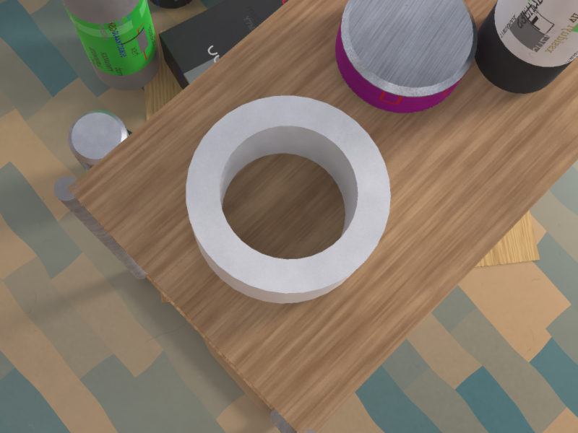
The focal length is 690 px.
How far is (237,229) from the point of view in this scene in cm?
42.2

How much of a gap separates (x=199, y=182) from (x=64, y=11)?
20.55 inches

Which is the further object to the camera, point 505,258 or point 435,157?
point 505,258

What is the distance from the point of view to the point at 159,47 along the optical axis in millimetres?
799

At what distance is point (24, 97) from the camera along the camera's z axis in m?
0.775

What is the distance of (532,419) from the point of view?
2.394 ft

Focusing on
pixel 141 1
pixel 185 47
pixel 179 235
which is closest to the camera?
pixel 179 235

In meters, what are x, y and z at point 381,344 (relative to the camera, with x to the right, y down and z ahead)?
(0.055, 0.076, 0.412)

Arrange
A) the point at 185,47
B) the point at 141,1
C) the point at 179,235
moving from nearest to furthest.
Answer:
the point at 179,235 → the point at 141,1 → the point at 185,47

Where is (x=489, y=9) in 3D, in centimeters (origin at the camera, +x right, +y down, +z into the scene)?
(13.5, -14.0, 46.9)

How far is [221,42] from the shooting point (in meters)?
0.736

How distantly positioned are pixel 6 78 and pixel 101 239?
1.135ft

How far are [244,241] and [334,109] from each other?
0.096 metres

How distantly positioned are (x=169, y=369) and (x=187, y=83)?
29.9 centimetres

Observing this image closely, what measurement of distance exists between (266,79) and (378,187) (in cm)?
11.5

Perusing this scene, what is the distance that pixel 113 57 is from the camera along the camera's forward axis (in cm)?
70.3

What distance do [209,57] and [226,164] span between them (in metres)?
0.376

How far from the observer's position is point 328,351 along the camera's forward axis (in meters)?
0.409

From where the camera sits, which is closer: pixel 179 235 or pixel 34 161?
pixel 179 235

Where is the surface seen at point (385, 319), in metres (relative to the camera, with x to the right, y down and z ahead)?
(0.058, 0.062, 0.415)

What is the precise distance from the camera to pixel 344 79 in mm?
444

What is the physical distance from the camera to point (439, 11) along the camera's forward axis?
427 mm
